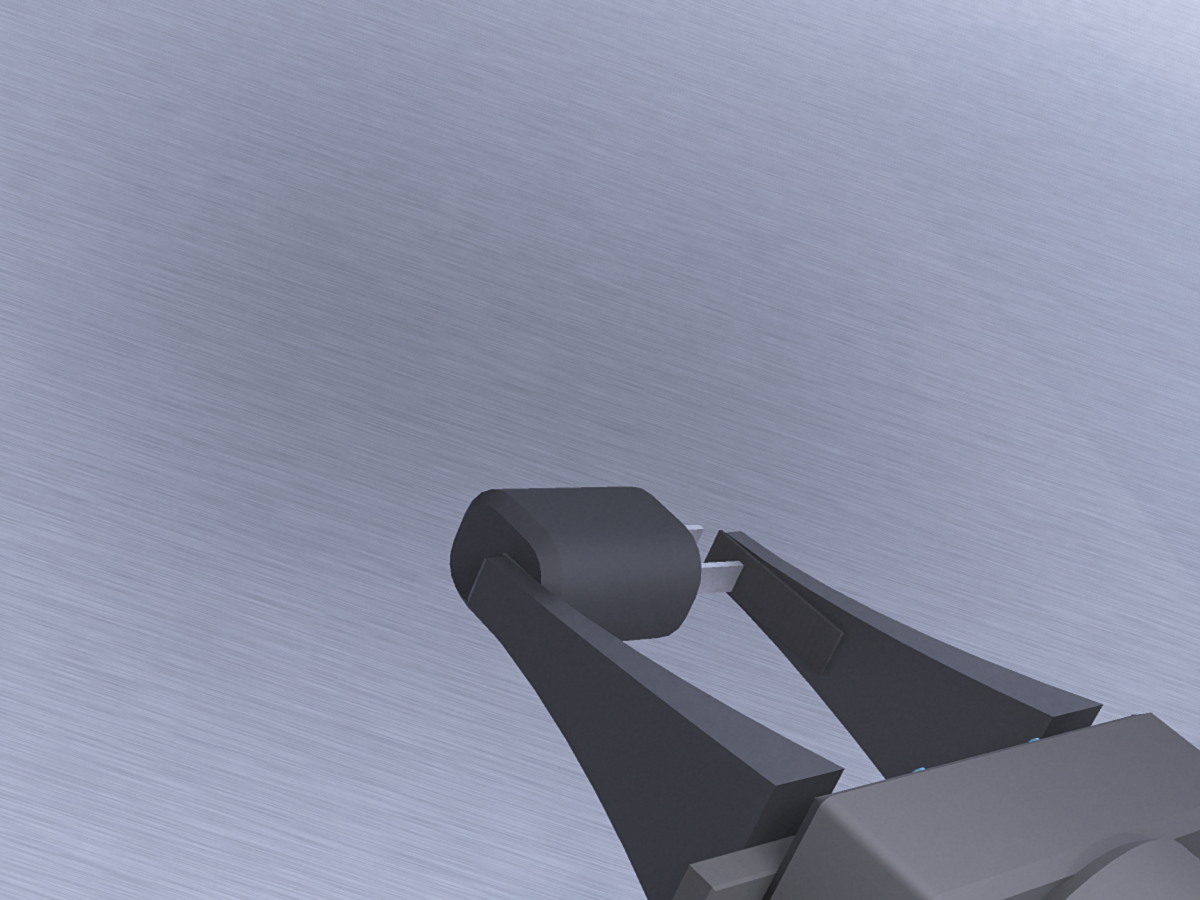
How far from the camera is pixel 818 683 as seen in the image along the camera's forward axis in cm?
41.5

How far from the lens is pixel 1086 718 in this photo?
39.1cm

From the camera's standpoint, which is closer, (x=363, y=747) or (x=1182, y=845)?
(x=1182, y=845)

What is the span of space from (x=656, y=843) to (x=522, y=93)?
1.099 meters

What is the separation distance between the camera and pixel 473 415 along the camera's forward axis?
3.588ft

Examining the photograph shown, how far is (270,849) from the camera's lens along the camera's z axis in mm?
823

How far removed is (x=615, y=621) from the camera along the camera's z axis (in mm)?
394

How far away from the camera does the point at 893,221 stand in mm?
1411

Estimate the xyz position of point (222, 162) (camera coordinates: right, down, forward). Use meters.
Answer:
(-0.213, -0.162, 1.221)

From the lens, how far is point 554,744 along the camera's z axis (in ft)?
3.005

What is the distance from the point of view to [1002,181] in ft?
4.961

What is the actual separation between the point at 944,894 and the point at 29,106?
3.307 ft

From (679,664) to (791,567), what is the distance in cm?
56.4

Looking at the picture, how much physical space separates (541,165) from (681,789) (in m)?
1.017

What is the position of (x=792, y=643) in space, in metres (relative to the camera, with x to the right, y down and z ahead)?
(0.037, 0.037, 0.417)

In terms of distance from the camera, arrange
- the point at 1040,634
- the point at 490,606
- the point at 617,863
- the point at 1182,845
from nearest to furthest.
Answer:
1. the point at 1182,845
2. the point at 490,606
3. the point at 617,863
4. the point at 1040,634

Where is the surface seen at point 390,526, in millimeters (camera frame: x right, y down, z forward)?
(-97, 35, 1002)

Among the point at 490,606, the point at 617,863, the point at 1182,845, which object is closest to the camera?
the point at 1182,845

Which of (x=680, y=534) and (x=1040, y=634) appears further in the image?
(x=1040, y=634)

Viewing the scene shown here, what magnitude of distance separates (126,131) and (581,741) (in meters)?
0.924

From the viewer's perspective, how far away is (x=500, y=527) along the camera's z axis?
1.272ft

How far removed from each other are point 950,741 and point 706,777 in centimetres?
7.5

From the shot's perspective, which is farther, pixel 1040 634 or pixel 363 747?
pixel 1040 634
